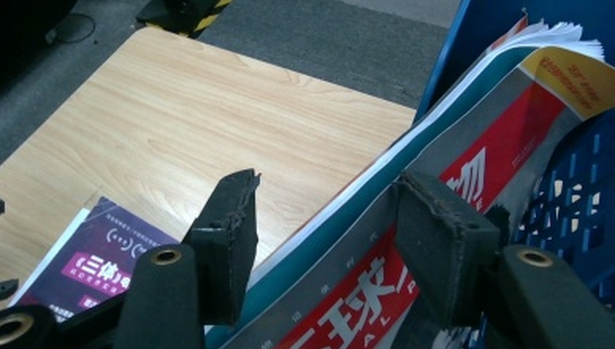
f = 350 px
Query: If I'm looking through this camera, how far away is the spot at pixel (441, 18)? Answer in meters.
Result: Looks like 1.401 m.
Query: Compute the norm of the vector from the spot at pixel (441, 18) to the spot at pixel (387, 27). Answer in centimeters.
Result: About 22.4 cm.
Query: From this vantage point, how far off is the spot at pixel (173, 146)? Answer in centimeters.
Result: The depth is 43.7 cm.
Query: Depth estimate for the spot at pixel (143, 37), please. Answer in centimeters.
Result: Somewhere near 54.3 cm.
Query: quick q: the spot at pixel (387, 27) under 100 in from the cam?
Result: Yep.
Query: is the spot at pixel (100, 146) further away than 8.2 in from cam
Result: Yep.
